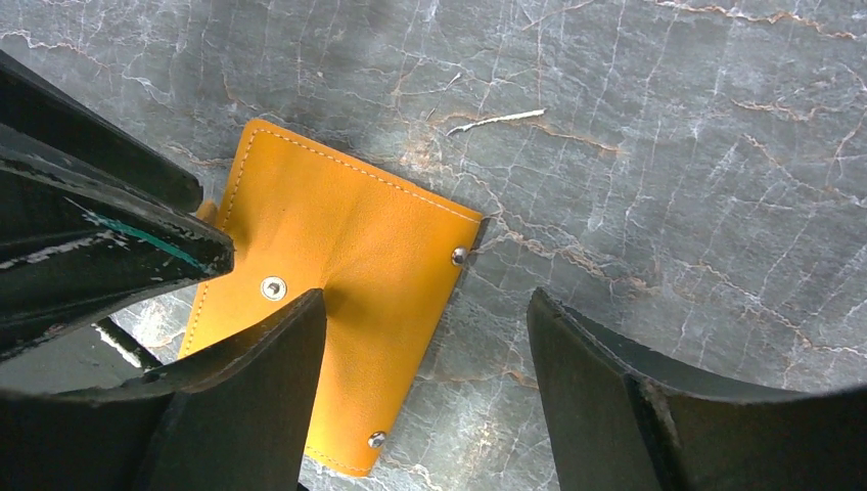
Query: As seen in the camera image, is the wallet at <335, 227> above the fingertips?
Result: Yep.
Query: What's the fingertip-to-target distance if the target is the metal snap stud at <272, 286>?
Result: The fingertips are 5.8 centimeters from the metal snap stud at <272, 286>.
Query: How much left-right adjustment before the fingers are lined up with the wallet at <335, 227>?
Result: That's 3.2 centimeters to the left.
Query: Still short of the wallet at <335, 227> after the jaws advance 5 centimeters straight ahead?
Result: nope
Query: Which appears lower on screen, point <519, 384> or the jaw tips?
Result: In the photo, point <519, 384> appears lower than the jaw tips.
